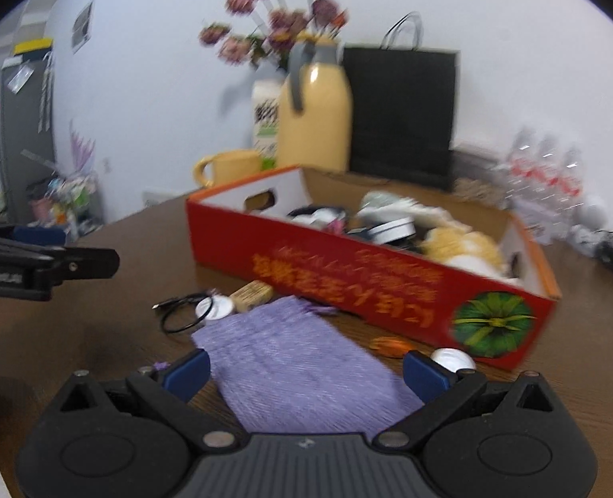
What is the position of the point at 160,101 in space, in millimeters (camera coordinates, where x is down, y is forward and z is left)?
(-605, 979, 573)

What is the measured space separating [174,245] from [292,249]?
195 mm

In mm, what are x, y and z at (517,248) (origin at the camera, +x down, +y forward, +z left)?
(-7, 267, -230)

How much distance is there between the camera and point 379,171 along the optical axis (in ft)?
1.964

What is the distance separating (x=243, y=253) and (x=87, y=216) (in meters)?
1.838

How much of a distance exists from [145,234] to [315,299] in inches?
11.16

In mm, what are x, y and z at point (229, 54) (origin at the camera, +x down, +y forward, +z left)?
(-424, 526, 162)

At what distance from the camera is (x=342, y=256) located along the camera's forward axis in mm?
211

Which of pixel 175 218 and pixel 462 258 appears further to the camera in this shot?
pixel 175 218

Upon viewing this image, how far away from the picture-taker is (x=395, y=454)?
0.047 m

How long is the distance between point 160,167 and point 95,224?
85.9 centimetres

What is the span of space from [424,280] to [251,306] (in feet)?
0.435

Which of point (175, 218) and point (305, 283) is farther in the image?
point (175, 218)

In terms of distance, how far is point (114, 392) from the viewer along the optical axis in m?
0.068

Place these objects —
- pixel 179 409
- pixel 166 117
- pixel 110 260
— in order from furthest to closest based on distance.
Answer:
pixel 166 117
pixel 110 260
pixel 179 409

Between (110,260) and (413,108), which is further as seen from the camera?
(413,108)

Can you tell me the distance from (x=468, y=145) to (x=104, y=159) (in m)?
1.685

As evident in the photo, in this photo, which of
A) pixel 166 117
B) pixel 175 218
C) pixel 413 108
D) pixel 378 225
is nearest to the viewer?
pixel 378 225

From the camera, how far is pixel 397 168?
576 mm

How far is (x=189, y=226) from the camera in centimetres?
28.5

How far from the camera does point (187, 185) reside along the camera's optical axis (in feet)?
3.509

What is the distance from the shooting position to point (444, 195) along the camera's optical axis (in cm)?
36.3

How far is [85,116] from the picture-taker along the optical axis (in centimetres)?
131.8
